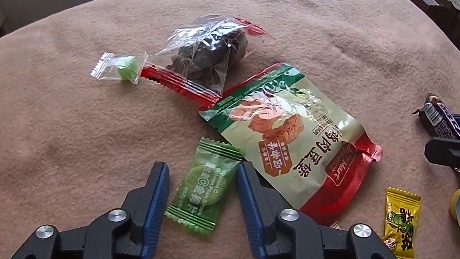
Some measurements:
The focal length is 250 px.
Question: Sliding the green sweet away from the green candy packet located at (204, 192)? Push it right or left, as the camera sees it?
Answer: left

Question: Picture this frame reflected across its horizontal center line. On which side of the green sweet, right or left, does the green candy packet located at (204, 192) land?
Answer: right

